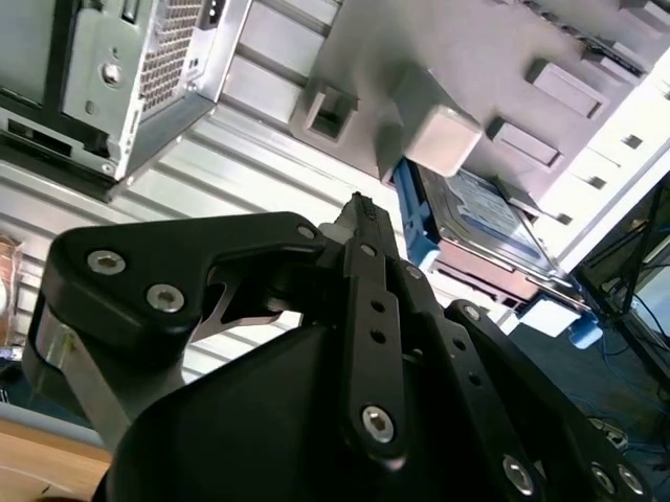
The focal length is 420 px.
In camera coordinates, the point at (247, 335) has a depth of 0.45 m.
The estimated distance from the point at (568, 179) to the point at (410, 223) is 0.20 m.
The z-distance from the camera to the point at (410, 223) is 0.23 m.
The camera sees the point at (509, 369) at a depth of 0.10 m.
